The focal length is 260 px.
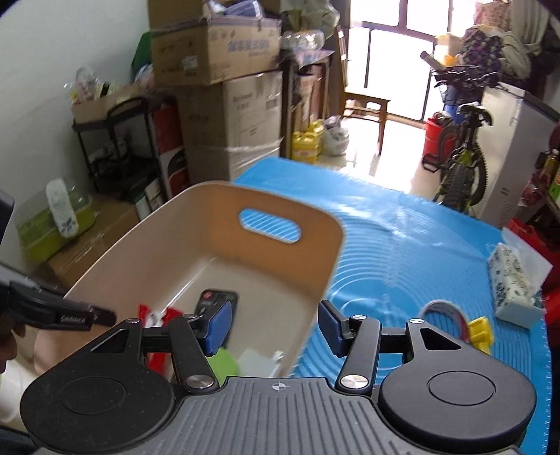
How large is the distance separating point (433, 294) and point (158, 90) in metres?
1.12

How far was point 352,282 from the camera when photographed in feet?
1.14

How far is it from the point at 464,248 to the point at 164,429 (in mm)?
514

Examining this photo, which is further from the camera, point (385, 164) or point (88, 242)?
point (385, 164)

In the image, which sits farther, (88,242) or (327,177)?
(88,242)

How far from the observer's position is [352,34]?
65.39 inches

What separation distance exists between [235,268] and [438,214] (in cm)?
41.7

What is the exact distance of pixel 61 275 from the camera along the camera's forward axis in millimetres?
618

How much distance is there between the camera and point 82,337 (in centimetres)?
19.2

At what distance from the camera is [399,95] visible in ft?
7.75

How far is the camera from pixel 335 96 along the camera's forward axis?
164.7 cm

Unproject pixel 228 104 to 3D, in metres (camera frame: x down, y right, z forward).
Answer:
(-0.477, -0.170, 0.773)

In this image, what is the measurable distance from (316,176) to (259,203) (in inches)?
11.40

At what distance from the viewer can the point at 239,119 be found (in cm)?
86.2

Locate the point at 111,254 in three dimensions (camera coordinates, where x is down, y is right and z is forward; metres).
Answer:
(0.008, -0.166, 0.221)

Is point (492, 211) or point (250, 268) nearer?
point (250, 268)

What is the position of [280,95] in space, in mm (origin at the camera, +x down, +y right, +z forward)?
(-674, 8, 1026)

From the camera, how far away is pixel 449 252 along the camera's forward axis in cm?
38.9

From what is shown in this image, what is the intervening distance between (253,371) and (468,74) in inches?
54.85

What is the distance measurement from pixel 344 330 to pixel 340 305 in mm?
235

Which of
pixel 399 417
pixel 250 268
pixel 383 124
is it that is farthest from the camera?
pixel 383 124

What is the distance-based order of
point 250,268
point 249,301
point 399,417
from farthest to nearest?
point 250,268, point 249,301, point 399,417

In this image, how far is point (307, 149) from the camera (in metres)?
1.39
